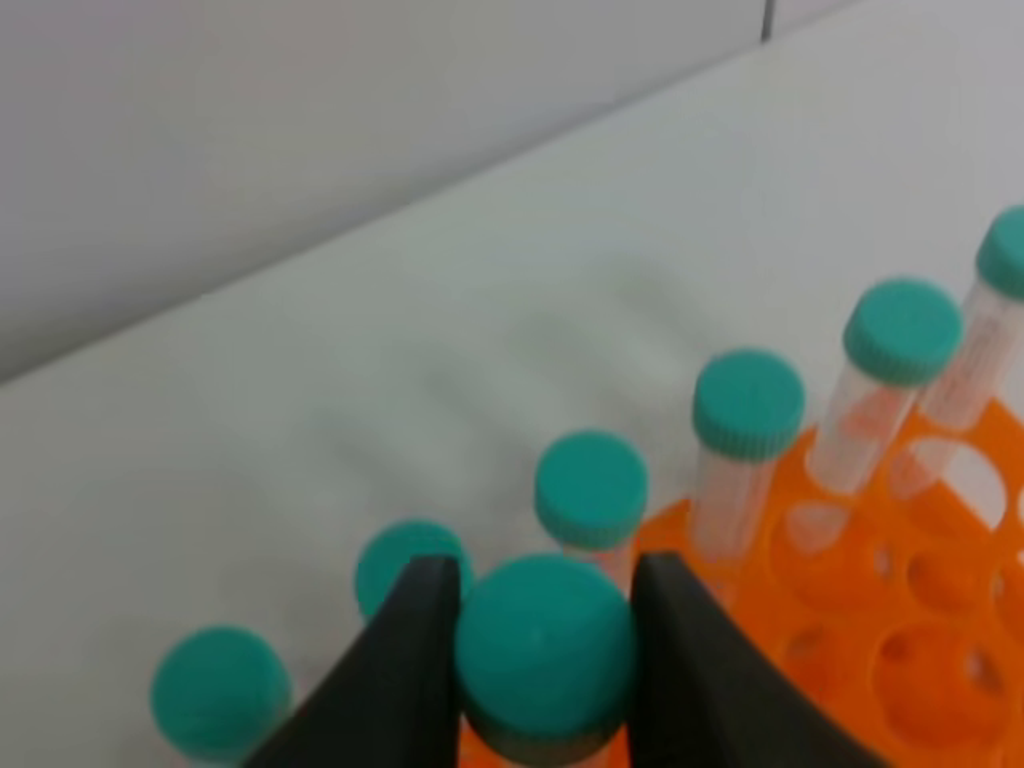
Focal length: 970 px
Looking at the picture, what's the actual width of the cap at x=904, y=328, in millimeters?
Just about 20 millimeters.
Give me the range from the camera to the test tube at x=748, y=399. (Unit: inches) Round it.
7 inches, roughly.
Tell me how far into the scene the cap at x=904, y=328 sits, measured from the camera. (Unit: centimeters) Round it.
The camera is 19 centimeters from the cap at x=904, y=328.
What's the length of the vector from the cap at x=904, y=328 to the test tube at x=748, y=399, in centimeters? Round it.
It comes to 4 centimeters.
